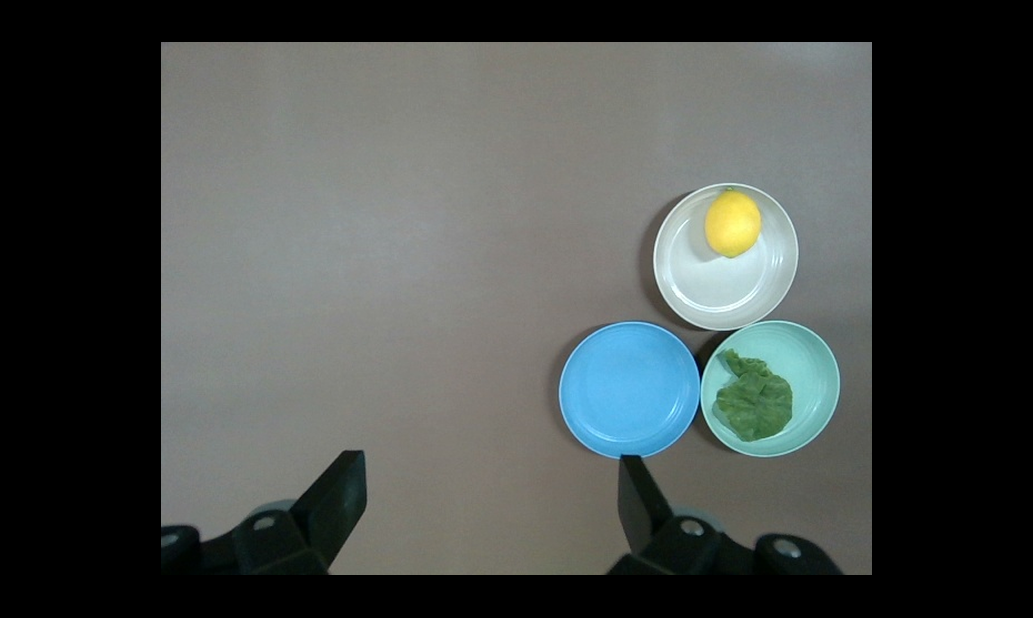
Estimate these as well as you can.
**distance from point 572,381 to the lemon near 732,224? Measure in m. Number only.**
0.291

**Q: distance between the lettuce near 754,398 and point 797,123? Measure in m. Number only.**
0.383

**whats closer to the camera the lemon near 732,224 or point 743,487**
lemon near 732,224

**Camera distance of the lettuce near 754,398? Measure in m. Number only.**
0.601

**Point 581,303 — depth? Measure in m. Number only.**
0.608

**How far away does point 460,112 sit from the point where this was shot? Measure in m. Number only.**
0.579

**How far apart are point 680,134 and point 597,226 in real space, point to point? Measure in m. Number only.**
0.167

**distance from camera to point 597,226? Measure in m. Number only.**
0.596

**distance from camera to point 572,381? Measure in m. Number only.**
0.610

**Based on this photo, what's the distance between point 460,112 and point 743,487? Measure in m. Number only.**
0.677

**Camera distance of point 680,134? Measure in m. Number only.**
0.583

